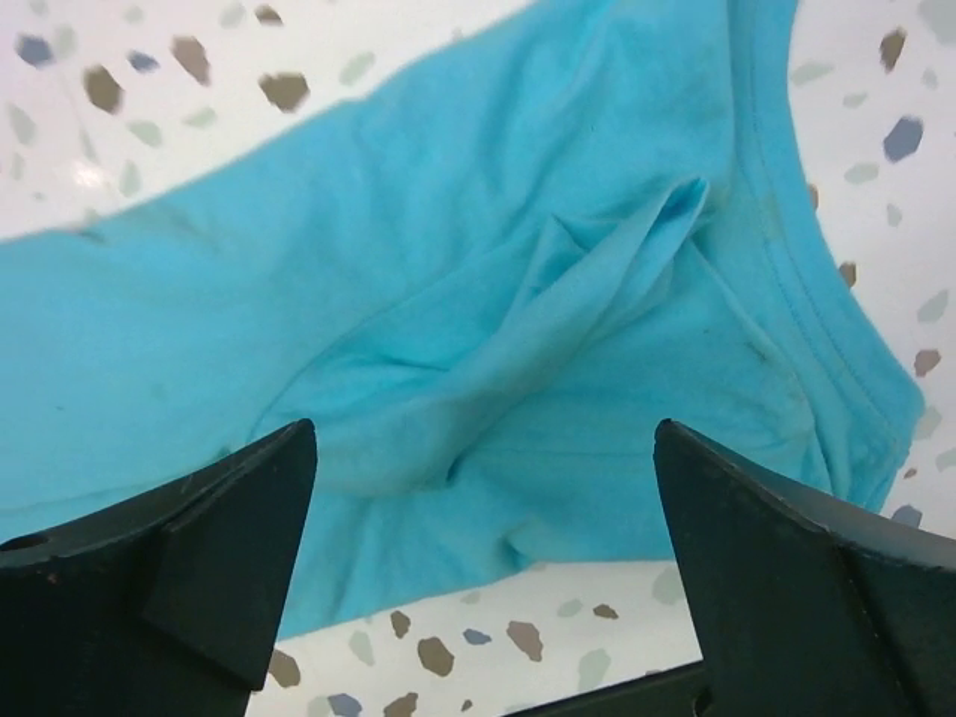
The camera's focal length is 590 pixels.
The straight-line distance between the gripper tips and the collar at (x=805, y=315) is 5.6 in.
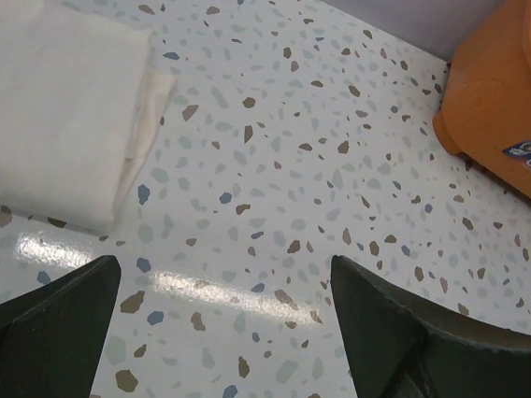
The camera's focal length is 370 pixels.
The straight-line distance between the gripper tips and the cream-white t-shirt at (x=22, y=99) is 11.4 in.
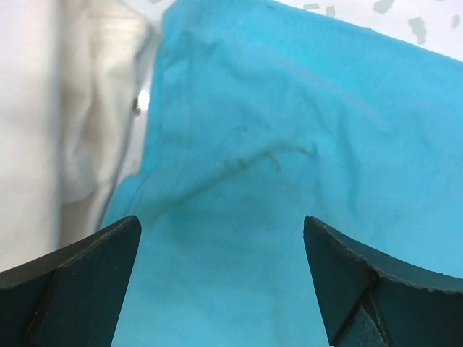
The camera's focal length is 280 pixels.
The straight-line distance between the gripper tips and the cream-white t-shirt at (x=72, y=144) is 3.7 in.
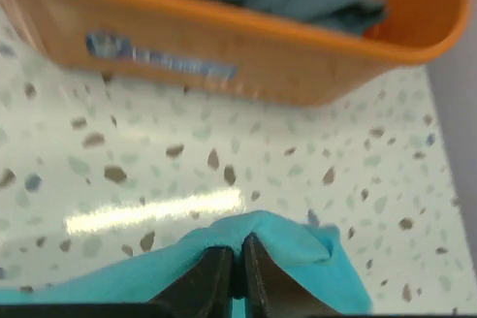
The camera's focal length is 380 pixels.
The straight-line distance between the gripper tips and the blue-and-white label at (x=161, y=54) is 8.0 in.
